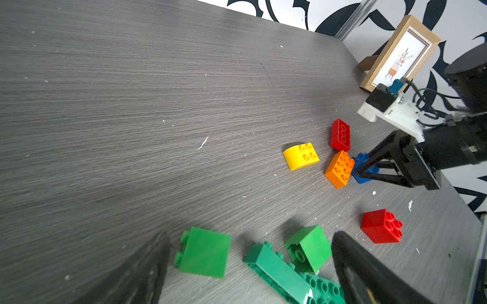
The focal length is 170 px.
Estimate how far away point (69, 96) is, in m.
0.188
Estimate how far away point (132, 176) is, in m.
0.179
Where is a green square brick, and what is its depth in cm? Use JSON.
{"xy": [202, 259], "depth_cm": 14.4}
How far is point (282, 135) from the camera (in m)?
0.303
